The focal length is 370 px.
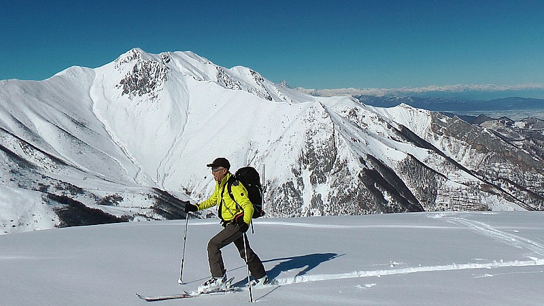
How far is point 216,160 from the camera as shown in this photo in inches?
325

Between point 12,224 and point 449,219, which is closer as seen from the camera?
point 449,219

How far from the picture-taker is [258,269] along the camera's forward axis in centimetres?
829

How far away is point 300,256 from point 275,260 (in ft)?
3.22

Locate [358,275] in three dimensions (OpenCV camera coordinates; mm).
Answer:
(2226, 3134, 9422)

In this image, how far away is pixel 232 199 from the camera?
793 centimetres

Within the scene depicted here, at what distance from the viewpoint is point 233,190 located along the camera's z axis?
7.81 meters

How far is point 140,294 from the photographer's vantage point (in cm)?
760

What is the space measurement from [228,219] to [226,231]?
10.0 inches

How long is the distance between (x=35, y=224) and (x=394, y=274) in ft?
292

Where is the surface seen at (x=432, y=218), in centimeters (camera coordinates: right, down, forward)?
(958, 391, 2186)

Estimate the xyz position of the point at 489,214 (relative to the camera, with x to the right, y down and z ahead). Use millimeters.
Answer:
(13893, 3923, 23391)

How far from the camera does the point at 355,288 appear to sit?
8273 mm

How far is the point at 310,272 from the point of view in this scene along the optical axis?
31.3 feet

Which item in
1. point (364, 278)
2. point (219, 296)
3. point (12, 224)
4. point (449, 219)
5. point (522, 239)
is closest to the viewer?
point (219, 296)

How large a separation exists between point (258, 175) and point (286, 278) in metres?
2.76

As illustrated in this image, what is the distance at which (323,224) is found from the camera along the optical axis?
19641 mm

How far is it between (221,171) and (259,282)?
2.68m

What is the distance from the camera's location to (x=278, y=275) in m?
9.23

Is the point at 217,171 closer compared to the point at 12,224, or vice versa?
the point at 217,171

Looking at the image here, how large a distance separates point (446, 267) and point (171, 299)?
741 cm

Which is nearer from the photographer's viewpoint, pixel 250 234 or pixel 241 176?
pixel 241 176

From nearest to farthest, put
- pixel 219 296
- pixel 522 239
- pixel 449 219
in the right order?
pixel 219 296 < pixel 522 239 < pixel 449 219
